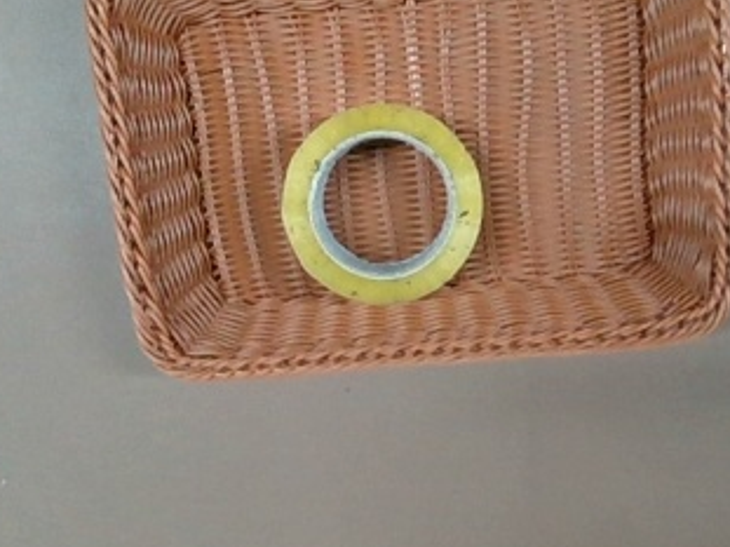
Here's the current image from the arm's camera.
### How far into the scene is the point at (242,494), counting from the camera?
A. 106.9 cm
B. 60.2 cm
B

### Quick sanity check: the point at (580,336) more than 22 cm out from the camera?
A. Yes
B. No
A

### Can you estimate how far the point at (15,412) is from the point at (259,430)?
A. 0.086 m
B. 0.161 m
B

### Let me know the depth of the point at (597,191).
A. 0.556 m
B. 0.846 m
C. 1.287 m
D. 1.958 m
A

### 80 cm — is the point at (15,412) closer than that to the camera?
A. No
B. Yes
B

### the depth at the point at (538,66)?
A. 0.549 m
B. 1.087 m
A

